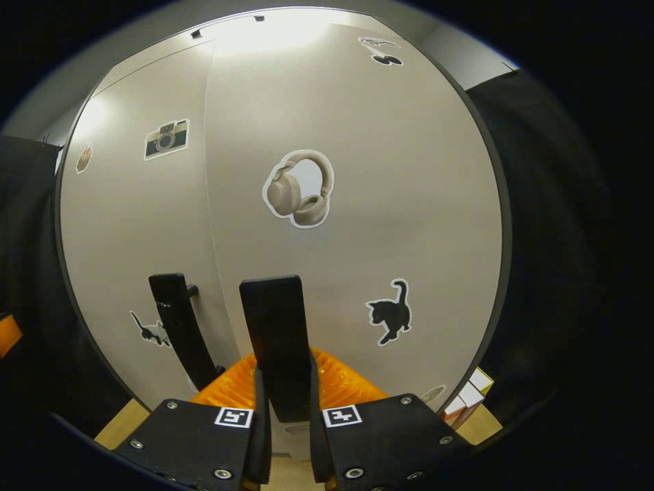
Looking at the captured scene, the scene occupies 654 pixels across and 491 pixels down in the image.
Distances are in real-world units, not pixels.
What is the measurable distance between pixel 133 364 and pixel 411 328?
364 mm

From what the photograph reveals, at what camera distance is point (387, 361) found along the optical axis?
162 millimetres

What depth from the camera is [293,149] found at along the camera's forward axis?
0.434 ft

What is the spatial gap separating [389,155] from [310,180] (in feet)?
0.203

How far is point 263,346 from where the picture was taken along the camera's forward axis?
0.335ft

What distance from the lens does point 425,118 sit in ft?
0.458

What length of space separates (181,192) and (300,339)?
0.154 metres

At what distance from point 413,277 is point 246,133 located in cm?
16.8

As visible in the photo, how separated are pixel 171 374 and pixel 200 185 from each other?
0.850ft

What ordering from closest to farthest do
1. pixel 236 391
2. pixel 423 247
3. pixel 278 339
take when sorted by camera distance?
pixel 236 391
pixel 278 339
pixel 423 247

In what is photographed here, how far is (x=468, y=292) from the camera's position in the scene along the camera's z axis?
6.20 inches

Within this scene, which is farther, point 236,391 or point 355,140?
point 355,140

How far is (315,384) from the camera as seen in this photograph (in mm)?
90

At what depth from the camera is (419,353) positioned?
163 millimetres

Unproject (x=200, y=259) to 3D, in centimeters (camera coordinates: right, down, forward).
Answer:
(-10.2, 1.3, 15.4)

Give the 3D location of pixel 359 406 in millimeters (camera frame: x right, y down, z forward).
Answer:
(17, 72, 64)

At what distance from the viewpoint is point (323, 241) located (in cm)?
14.2

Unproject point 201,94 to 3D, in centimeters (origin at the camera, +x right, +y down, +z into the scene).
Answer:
(-10.3, -16.0, 12.8)

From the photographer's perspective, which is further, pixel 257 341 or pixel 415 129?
pixel 415 129

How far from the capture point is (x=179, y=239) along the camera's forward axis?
0.150m

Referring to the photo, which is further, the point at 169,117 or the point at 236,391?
the point at 169,117

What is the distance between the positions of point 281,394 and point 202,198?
6.67 inches

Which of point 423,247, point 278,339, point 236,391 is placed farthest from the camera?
point 423,247
